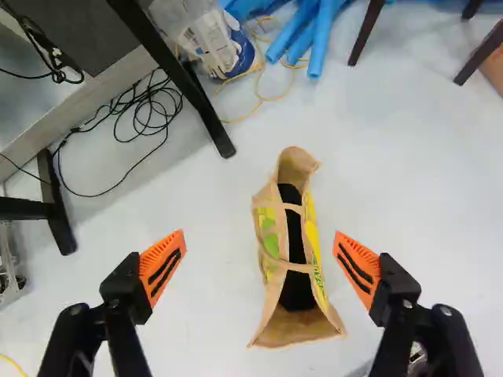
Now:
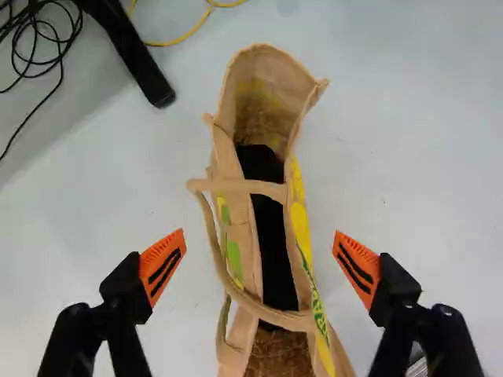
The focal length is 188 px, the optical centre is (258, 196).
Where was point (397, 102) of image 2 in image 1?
[381, 159]
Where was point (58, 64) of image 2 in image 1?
[165, 128]
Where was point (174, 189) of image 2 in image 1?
[230, 209]
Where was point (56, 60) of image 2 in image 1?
[164, 126]
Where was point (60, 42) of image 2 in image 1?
[167, 116]
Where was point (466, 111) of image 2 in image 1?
[433, 165]
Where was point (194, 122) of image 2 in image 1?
[246, 168]
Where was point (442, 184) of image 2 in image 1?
[417, 216]
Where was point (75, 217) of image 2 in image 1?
[164, 224]
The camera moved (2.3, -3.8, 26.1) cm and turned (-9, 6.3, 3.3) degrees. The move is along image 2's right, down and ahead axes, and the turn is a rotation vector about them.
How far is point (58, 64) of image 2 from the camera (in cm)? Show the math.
Same point in image 1: (165, 128)
Lens distortion: too large to triangulate
Depth by eye: about 52.6 cm
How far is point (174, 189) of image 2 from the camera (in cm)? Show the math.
Same point in image 1: (230, 209)
Lens distortion: small
Without the rotation = (230, 209) rotated by (9, -6.3, -3.3) degrees = (208, 182)
Disparity in x = 208 - 174 = 34 px
Pixels from centre = 208 - 258 = -50 px
Depth = (focal length * move right - pixels from centre * move ahead) / disparity = (188 * 2.3 - (-50) * 26.1) / 34 = (432.4 - (-1305)) / 34 = 1737.4 / 34 = 51.1 cm
